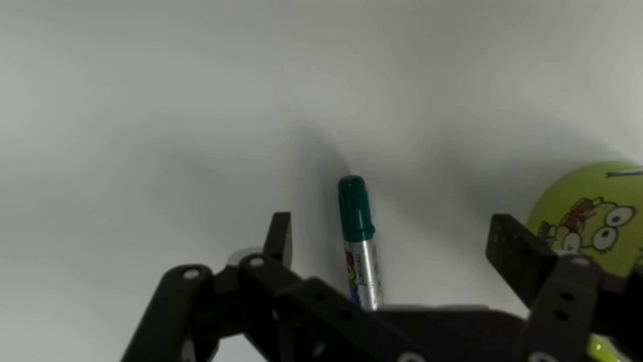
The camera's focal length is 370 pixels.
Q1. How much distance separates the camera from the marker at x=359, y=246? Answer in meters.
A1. 0.197

